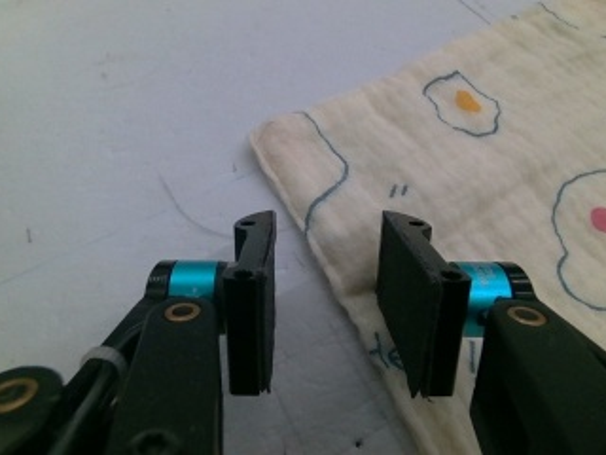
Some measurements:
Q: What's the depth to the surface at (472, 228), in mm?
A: Depth: 123 millimetres.
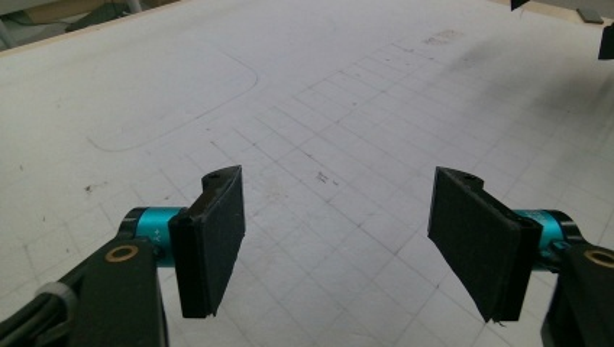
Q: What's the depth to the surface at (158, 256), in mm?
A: Depth: 79 millimetres.
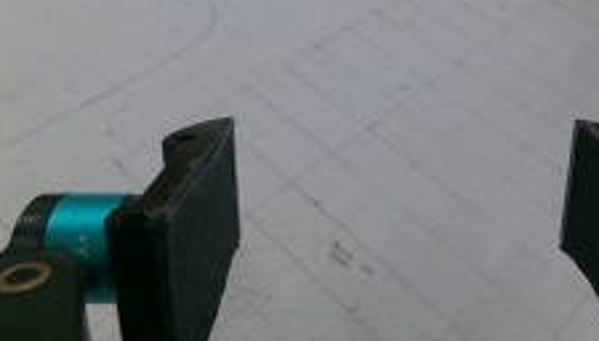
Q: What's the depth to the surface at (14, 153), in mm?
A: Depth: 208 millimetres.
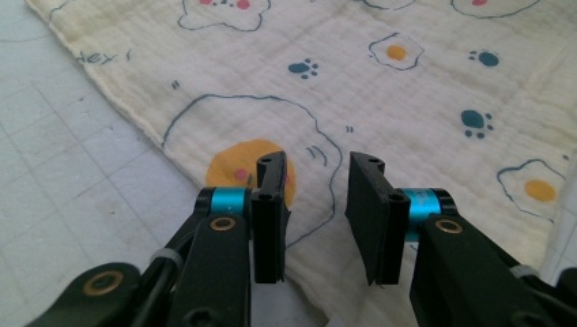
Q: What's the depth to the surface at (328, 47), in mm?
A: Depth: 166 millimetres.
